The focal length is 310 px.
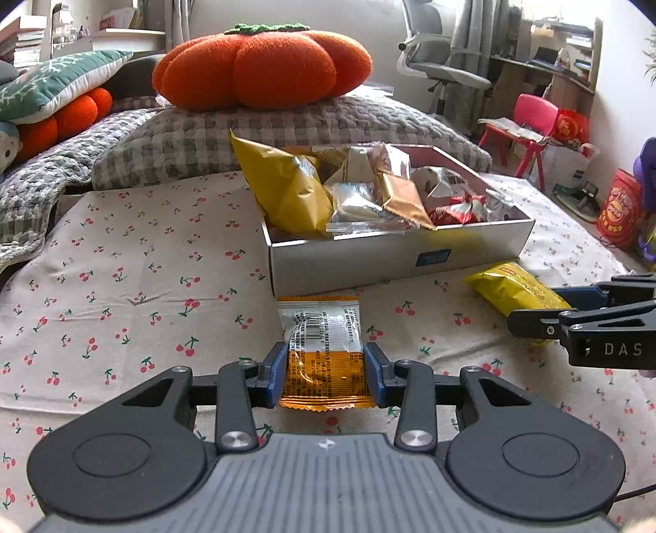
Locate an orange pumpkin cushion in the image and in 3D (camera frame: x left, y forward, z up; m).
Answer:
(263, 70), at (0.079, 0.314, 0.263)

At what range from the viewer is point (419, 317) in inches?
8.16

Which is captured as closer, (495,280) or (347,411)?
(347,411)

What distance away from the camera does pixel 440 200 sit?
273 millimetres

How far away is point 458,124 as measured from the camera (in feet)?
5.977

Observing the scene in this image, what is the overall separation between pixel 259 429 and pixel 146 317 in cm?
12.1

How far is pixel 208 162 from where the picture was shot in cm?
36.2

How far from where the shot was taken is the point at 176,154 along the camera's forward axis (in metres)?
0.343

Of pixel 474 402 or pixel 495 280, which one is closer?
pixel 474 402

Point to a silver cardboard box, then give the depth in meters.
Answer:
(390,258), 0.217 meters

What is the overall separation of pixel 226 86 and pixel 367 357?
1.248 feet

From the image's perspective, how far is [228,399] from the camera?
0.076 meters

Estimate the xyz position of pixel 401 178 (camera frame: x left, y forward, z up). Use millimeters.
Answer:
(-74, 283, 99)

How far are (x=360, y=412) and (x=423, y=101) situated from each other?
2.492 m

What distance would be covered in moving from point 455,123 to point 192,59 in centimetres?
203.9

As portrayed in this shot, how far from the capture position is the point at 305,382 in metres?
0.138

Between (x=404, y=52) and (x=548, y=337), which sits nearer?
(x=548, y=337)

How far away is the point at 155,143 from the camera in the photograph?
331mm

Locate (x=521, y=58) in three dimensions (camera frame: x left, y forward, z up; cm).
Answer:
(-154.4, 154.0, 173.2)

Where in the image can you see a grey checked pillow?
(246, 135)
